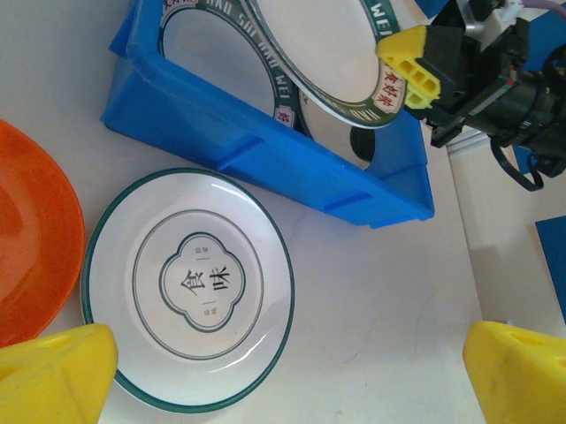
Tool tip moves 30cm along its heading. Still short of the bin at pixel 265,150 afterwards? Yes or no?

No

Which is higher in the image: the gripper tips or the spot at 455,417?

The gripper tips are higher in the image.

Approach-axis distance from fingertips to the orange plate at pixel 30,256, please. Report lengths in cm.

Still 9.6cm.

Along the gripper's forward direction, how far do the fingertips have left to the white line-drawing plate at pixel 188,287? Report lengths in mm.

The white line-drawing plate at pixel 188,287: 143mm.

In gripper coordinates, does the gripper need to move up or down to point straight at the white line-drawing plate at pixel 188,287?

Move down.

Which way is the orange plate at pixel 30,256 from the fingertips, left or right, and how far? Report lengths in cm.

Estimate: 14.7cm to the left.

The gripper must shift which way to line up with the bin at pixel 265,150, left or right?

Left, judging by the image.

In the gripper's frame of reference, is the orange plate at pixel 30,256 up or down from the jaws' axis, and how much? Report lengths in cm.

You'd move 3.7cm down.

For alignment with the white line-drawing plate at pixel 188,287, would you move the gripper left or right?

Left, I think.

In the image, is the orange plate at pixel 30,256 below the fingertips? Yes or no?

No.

